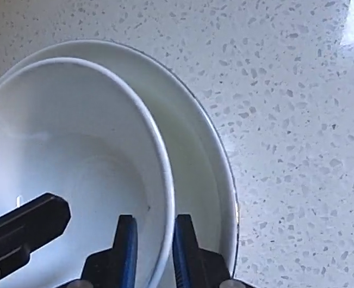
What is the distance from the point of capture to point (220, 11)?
0.159m

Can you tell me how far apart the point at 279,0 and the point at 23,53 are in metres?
0.164

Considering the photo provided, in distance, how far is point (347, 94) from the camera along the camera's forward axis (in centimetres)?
13.4

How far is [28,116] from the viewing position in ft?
0.490

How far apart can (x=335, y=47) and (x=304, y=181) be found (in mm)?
63

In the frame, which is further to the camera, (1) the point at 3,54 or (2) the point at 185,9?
(1) the point at 3,54

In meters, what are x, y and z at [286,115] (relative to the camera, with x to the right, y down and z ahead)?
(0.049, -0.013, 0.142)

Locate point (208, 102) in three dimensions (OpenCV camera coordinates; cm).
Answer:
(1.5, -1.9, 15.5)

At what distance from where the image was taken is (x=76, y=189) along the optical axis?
0.548ft

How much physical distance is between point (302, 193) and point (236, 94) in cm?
5.4

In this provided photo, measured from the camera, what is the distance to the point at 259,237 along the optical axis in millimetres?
139

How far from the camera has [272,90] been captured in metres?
0.146

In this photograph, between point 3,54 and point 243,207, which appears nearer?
point 243,207

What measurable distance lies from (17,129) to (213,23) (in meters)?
0.112

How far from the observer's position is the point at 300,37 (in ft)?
0.471

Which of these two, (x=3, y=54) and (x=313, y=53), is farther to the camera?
(x=3, y=54)

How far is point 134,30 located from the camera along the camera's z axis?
174mm
